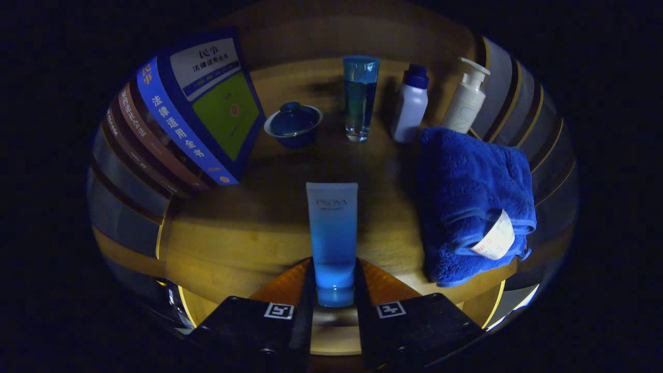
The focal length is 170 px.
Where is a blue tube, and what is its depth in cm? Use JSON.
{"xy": [332, 239], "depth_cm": 11.0}
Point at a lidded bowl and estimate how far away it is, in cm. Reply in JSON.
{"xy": [293, 123], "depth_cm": 19.5}
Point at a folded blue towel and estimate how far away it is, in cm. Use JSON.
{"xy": [471, 201], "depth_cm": 9.3}
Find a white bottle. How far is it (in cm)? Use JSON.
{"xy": [411, 103], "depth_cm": 15.0}
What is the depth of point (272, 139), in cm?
25.1
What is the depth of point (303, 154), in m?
0.23
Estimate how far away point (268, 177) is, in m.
0.21
